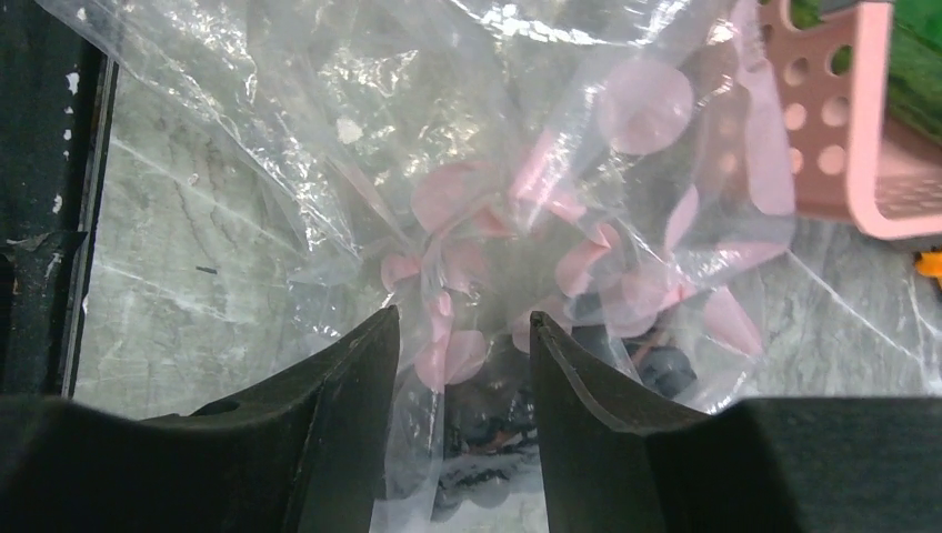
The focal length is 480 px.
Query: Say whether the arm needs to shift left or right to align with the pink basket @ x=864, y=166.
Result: Right.
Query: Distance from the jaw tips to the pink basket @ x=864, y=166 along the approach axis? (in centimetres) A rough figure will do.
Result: 3 centimetres.
